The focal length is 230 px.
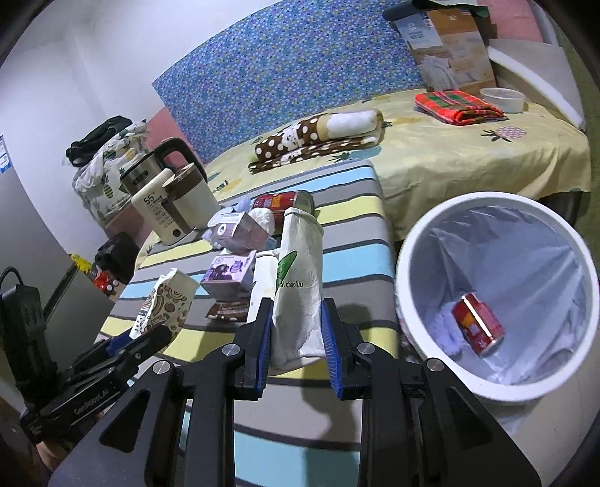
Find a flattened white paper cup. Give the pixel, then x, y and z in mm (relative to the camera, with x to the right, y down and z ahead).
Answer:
[300,284], at (4, 18, 117)

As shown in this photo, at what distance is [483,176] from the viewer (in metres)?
0.398

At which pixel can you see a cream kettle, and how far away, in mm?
(173, 213), 415 mm

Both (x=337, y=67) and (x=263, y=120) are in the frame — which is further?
(x=263, y=120)

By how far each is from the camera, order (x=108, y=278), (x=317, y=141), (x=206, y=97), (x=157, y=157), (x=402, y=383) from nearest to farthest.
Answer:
(x=402, y=383)
(x=157, y=157)
(x=317, y=141)
(x=108, y=278)
(x=206, y=97)

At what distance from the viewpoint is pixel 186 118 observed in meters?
1.322

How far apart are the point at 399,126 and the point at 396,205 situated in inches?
15.38

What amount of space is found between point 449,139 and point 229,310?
2.221ft

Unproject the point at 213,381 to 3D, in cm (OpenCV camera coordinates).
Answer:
(-2.5, 4.2, 6.1)

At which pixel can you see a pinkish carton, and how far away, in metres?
(240,232), 0.262 metres

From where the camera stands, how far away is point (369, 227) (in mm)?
269

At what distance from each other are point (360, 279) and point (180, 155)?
512 mm

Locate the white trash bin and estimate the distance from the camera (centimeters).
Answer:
(408, 239), 22.0 centimeters

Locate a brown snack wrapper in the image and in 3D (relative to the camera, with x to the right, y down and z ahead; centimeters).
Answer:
(228, 309), at (-7.5, 7.1, 25.4)

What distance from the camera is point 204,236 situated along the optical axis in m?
0.373

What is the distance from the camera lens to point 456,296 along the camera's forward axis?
0.275 meters

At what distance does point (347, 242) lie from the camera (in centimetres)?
26.7

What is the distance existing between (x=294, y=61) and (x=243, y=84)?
13.72 inches

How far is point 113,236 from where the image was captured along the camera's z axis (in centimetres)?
113.7

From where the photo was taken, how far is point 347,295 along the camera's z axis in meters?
0.214

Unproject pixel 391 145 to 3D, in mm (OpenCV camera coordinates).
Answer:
(286, -301, 581)

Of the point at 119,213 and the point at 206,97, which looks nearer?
the point at 119,213

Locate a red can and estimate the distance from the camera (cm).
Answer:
(476, 324), 21.7 cm
